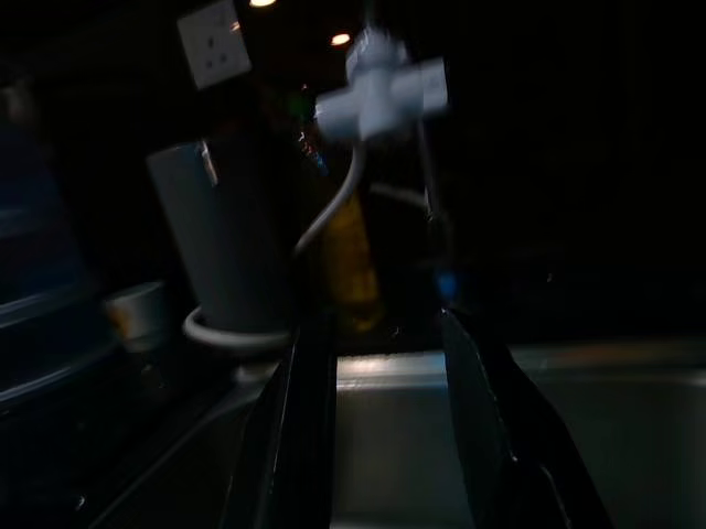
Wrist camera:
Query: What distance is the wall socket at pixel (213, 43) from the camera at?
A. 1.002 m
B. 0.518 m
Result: B. 0.518 m
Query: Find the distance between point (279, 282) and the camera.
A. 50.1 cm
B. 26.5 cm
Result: A. 50.1 cm
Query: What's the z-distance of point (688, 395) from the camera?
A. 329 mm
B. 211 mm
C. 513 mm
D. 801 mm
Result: A. 329 mm
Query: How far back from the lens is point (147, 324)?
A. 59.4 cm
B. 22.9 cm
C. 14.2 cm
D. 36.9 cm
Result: A. 59.4 cm
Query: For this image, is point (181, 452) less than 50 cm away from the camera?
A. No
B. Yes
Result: B. Yes
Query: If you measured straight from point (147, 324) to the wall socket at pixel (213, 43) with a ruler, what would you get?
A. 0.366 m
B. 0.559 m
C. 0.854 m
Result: A. 0.366 m
